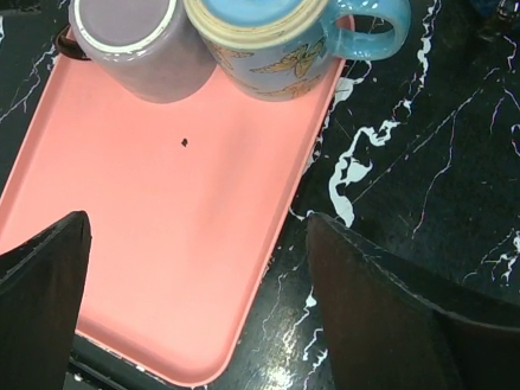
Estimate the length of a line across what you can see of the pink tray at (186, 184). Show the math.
Actual size ≈ 21.9 cm
Edge pixels: (28, 132), (279, 230)
Size in the image = √((279 - 28)² + (230 - 132)²) = 269 px
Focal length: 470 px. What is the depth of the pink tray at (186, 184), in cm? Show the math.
Depth = focal length × actual size / size in the image = 470 × 21.9 / 269 = 38.3 cm
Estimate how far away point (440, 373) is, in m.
0.07
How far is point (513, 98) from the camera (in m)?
0.31
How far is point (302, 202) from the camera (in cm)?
33.7
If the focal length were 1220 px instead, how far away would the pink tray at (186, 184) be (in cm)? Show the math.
Depth = focal length × actual size / size in the image = 1220 × 21.9 / 269 = 99.3 cm
